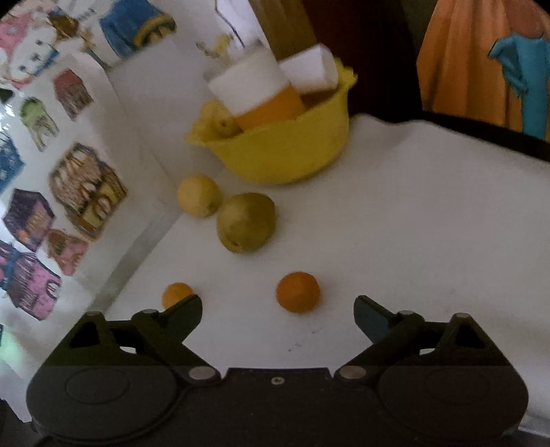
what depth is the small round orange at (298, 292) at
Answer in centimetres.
18.9 centimetres
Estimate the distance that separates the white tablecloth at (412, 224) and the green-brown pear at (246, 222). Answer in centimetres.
15.3 centimetres
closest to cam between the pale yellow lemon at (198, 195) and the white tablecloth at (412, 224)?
the white tablecloth
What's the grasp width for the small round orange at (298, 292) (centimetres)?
3.5 centimetres
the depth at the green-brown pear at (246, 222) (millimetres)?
232 millimetres
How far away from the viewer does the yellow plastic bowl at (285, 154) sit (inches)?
9.9 inches
